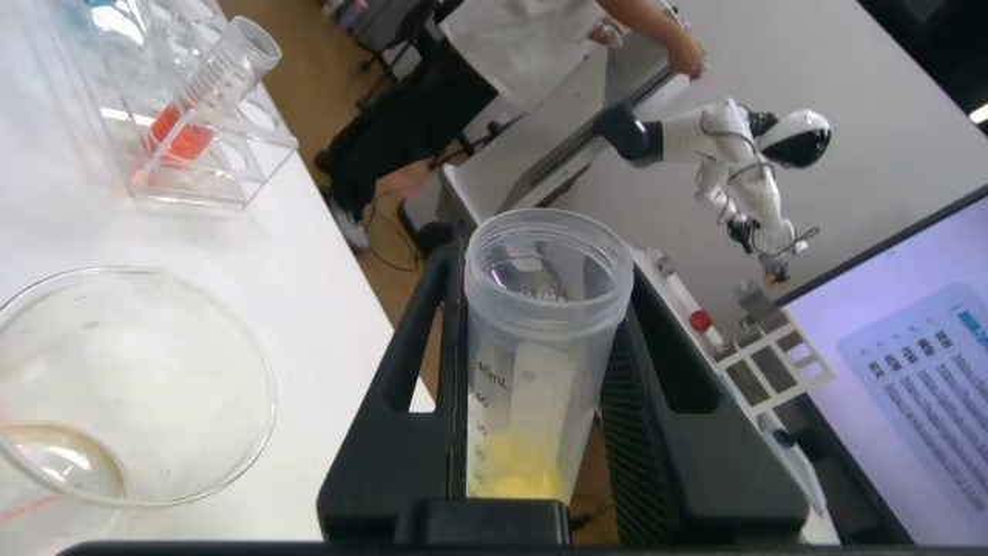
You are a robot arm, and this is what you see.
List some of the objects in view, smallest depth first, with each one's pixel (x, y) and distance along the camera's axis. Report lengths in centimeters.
- tube with red liquid: [244, 51]; 29.0 cm
- white humanoid robot: [737, 149]; 161.4 cm
- white rack: [769, 365]; 163.9 cm
- red cap: [700, 320]; 183.9 cm
- large display screen: [903, 331]; 225.0 cm

